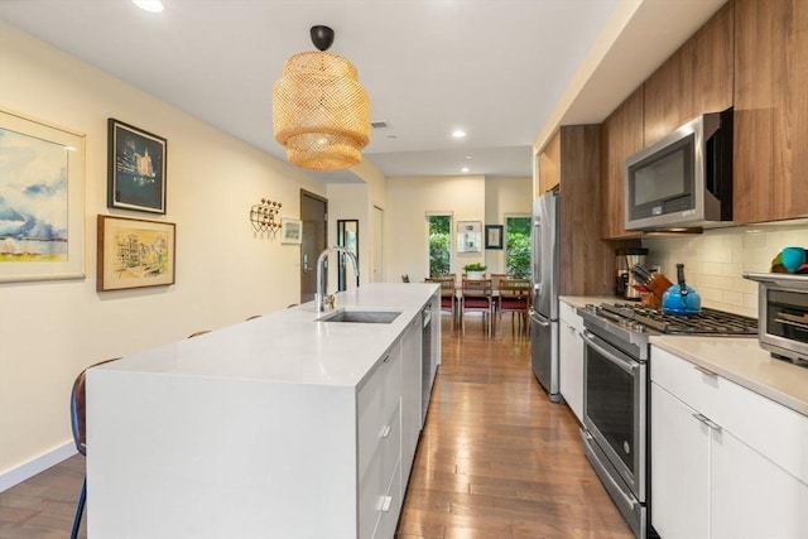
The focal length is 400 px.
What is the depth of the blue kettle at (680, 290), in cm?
203.3
